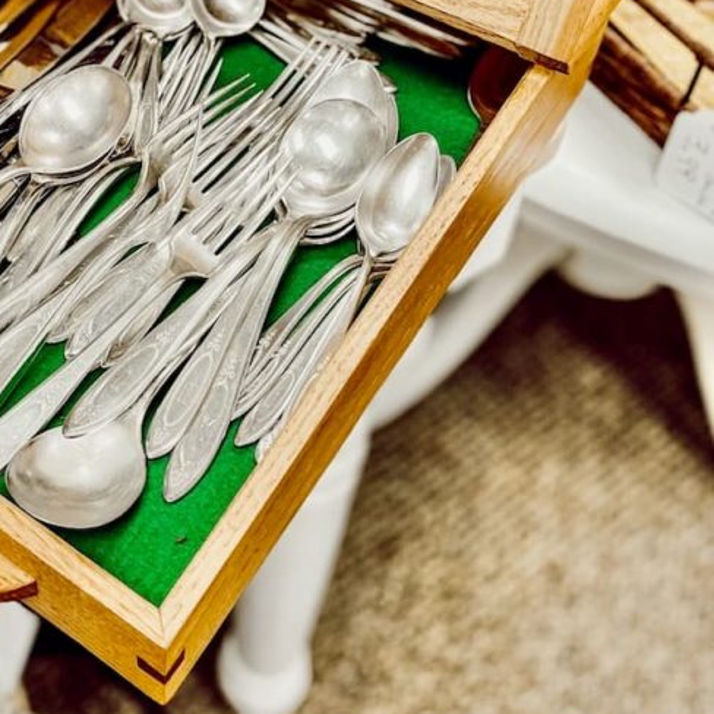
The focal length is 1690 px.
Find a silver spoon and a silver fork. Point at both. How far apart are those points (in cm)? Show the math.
Silver spoon: pixel (234, 334), depth ≈ 64.0 cm
Silver fork: pixel (69, 376), depth ≈ 62.8 cm
Gap in the image plane ≈ 6.4 cm
Depth gap = 64.0 − 62.8 = 1.2 cm
Straight-line distance = √(gap in the image plane² + depth gap²) = √(6.4² + 1.2²) = 6.5 cm
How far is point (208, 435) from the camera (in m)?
0.614
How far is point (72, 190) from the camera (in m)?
0.690
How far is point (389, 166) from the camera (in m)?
0.674
